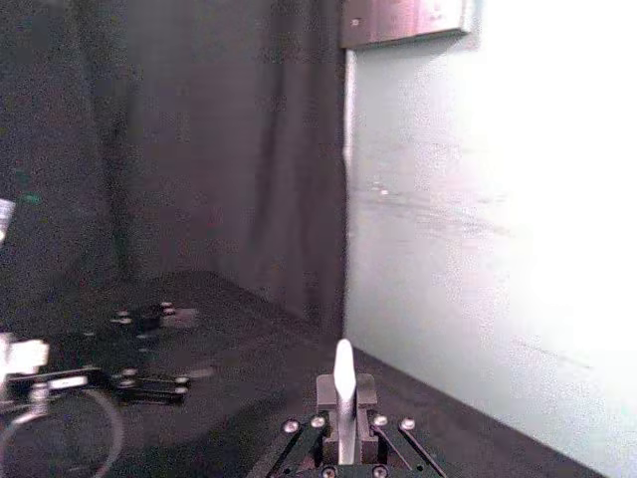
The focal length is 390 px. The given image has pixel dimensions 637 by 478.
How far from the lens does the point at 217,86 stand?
0.776 m

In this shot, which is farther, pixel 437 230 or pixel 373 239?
pixel 373 239

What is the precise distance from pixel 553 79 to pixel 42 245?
0.894 metres

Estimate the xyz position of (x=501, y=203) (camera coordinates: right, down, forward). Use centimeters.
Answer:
(32.4, -6.4, 69.1)

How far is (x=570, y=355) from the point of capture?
65.5cm

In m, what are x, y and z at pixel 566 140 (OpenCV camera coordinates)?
(0.387, -0.153, 0.604)

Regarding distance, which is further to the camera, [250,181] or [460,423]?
[250,181]

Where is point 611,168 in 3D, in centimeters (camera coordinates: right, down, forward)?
(43.2, -10.4, 57.2)

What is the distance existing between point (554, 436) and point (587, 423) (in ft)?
0.217

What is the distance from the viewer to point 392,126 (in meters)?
0.818

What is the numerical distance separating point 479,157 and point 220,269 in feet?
1.936

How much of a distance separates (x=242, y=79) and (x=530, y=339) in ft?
2.428

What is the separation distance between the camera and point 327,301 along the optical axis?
964 mm

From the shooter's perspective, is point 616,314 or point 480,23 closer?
point 616,314

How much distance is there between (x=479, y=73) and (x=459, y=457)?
0.598 m

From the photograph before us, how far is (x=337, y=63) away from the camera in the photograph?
0.837 meters

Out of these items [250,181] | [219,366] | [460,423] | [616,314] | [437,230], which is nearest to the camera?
[460,423]

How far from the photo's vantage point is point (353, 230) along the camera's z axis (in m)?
0.948

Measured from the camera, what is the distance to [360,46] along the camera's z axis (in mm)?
802

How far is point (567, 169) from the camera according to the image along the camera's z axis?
0.610 m

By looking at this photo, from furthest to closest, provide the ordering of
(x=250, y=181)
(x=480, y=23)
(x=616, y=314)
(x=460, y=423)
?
(x=250, y=181) > (x=480, y=23) > (x=616, y=314) > (x=460, y=423)

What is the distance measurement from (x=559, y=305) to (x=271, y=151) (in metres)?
0.625

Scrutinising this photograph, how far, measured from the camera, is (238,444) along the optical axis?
0.400 metres
